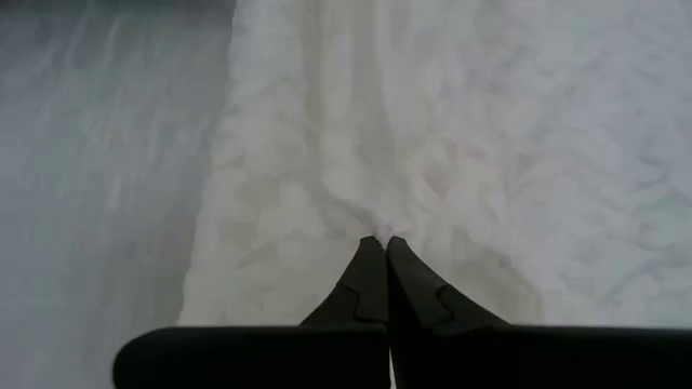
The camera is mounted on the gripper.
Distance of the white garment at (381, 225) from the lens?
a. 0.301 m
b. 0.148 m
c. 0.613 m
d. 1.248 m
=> b
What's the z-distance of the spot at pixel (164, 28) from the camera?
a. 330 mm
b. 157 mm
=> b
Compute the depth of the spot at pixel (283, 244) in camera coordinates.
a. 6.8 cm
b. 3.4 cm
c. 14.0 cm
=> c
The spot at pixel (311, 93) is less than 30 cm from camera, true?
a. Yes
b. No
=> a
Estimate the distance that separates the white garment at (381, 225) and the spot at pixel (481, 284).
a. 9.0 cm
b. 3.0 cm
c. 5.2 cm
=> c
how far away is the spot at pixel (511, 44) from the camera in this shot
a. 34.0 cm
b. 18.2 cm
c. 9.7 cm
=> b
